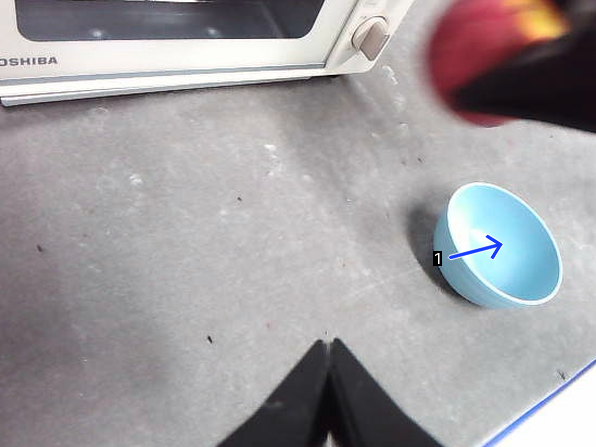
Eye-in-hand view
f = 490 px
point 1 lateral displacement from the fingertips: right: 0.17 meters
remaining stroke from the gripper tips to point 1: 0.35 meters
